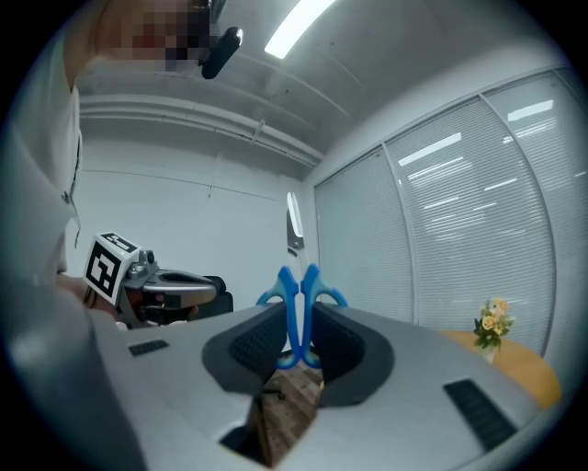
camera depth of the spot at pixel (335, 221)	5.3 feet.
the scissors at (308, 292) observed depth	0.4 feet.
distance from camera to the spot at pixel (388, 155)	3.5 feet.
